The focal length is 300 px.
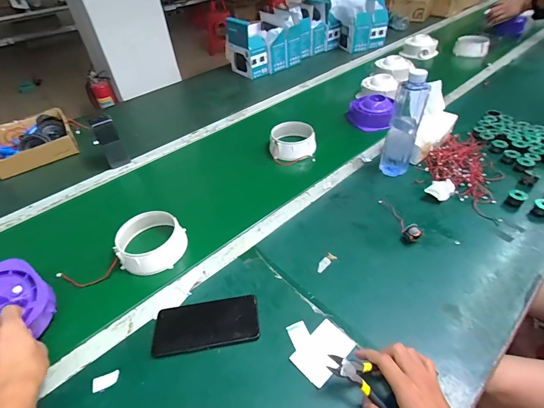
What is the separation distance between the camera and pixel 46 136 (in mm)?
883

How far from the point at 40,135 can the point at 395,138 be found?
3.145 ft

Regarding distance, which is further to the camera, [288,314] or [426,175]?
[426,175]

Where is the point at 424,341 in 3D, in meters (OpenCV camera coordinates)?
(0.216, 0.196, 0.432)

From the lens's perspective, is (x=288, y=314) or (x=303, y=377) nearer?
(x=303, y=377)

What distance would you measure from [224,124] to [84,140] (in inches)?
15.91

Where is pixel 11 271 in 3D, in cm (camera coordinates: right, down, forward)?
(-42.6, 11.1, 49.7)

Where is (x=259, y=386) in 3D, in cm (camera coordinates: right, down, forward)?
(-1.6, 24.7, 41.0)

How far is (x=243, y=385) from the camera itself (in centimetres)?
41.1

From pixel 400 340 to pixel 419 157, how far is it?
453 mm

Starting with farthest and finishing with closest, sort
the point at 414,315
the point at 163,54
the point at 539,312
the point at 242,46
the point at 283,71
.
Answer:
the point at 163,54 → the point at 283,71 → the point at 242,46 → the point at 539,312 → the point at 414,315

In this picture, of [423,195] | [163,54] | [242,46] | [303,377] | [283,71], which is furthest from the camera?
[163,54]

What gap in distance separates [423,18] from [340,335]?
1.790 m

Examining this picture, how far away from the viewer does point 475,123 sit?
0.838 meters

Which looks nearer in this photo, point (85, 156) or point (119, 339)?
point (119, 339)

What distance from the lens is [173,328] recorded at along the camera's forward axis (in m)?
0.474

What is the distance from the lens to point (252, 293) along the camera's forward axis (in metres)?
0.513

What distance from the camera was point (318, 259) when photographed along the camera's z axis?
0.574 metres

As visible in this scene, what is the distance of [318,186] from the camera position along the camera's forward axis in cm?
71.6

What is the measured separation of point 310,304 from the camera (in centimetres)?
49.6

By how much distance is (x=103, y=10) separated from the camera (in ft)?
6.272

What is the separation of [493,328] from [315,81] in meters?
0.944

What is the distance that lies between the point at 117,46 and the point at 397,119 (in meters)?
2.139
